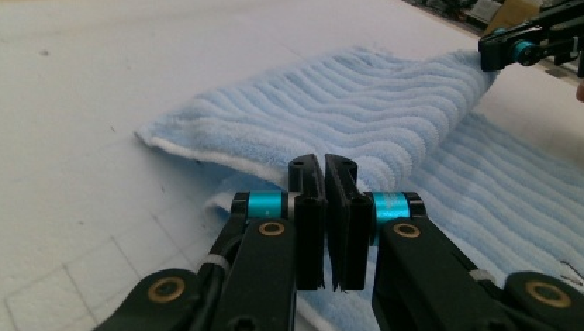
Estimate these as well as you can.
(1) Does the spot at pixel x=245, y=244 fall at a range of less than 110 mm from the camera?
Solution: yes
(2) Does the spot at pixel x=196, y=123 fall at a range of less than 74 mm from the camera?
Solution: no
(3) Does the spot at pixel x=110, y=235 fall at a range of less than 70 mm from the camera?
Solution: no
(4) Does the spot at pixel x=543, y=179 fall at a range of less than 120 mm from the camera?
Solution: no
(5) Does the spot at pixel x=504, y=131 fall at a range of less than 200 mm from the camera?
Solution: no
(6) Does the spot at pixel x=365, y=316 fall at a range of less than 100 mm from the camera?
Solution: no
